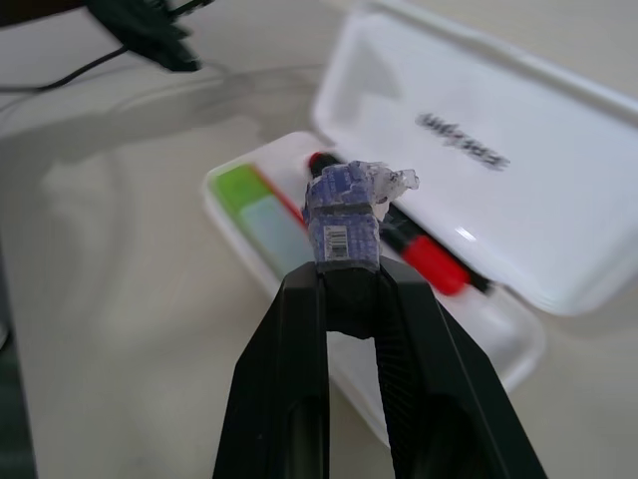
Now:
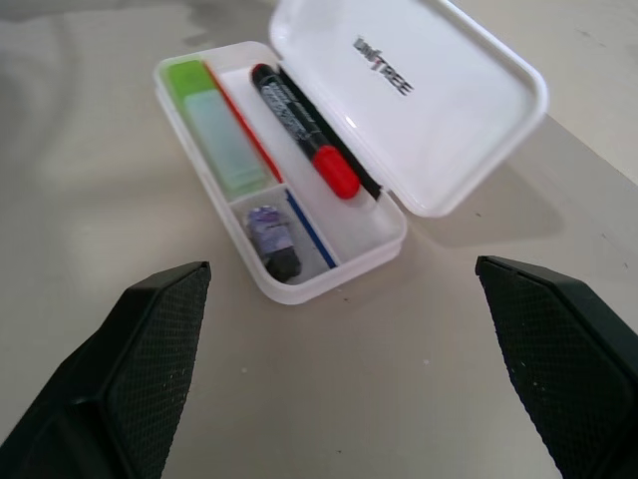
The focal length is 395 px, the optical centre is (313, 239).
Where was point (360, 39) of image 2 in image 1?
[427, 114]
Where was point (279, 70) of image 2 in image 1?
[337, 157]
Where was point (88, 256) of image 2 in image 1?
[171, 435]
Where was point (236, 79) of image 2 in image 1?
[290, 176]
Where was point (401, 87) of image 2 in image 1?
[494, 162]
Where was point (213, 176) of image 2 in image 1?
hidden
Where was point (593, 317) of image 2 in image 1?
on the gripper
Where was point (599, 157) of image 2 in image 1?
out of view
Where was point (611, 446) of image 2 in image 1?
on the gripper
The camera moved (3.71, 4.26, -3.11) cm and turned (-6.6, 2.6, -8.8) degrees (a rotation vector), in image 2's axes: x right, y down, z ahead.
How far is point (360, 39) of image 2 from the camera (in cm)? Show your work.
Match in image 1: (427, 114)
Lens distortion: small
With the camera's turn undone = (427, 114) rotated by (6.6, -2.6, 8.8) degrees = (434, 83)
Parallax in x = 434 − 360 = 74 px
Pixels from centre = 434 − 313 = 121 px
Depth = (focal length × move right − pixels from centre × move ahead) ÷ parallax = (395 × 3.71 − 121 × (-3.11)) ÷ 74 = (1465.45 − (-376.31)) ÷ 74 = 1841.76 ÷ 74 = 24.9 cm
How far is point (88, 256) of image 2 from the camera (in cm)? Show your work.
Match in image 1: (171, 435)
Lens distortion: small
With the camera's turn undone = (171, 435) rotated by (6.6, -2.6, 8.8) degrees = (133, 360)
Parallax in y = 360 − 256 = 104 px
Pixels from centre = 360 − 239 = 121 px
Depth = (focal length × move down − pixels from centre × move ahead) ÷ parallax = (395 × 4.26 − 121 × (-3.11)) ÷ 104 = (1682.7 − (-376.31)) ÷ 104 = 2059.01 ÷ 104 = 19.8 cm
